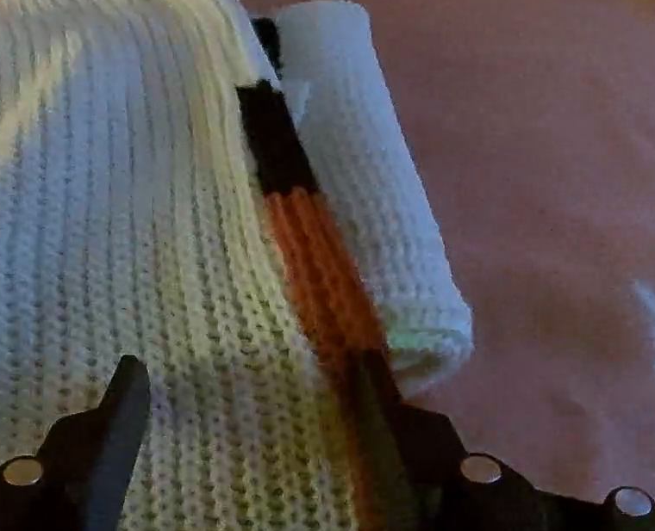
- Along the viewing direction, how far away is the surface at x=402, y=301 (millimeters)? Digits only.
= 126
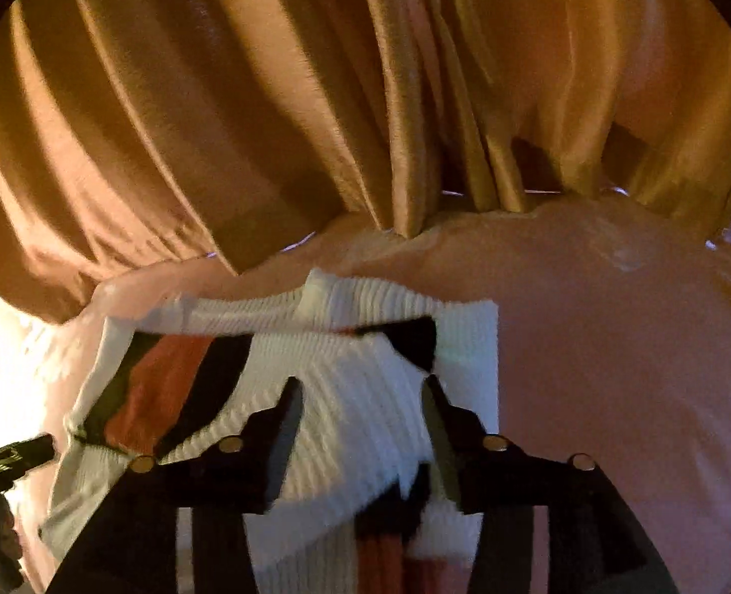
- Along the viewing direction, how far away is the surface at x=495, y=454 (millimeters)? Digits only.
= 72
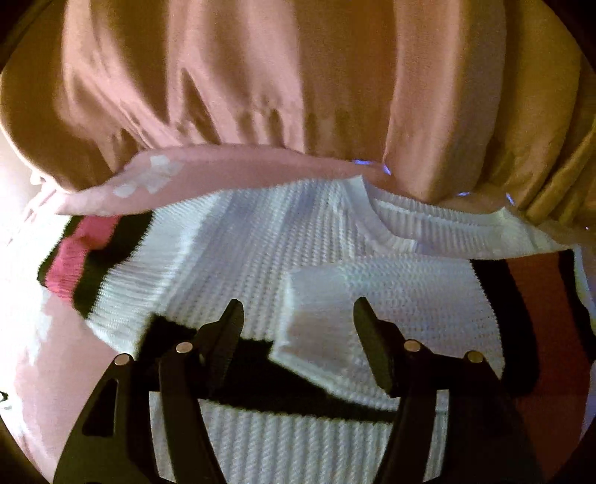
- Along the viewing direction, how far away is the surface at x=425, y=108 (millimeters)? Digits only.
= 174
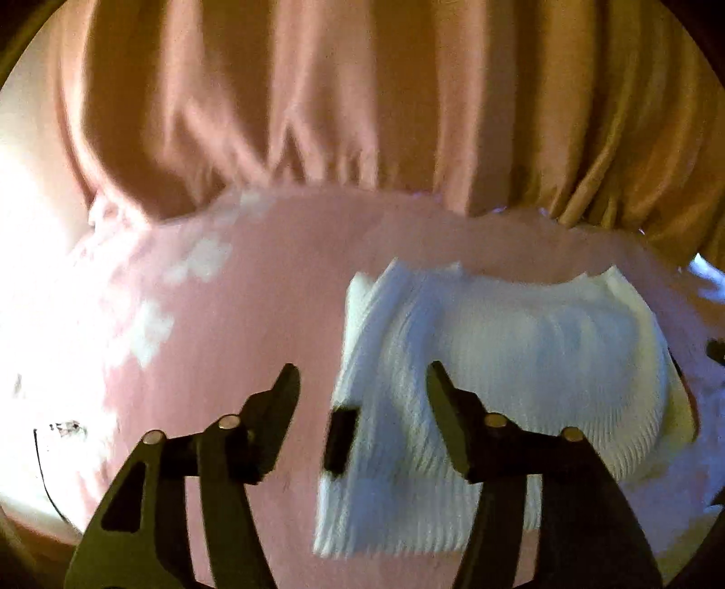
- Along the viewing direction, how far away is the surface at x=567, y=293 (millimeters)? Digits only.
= 275
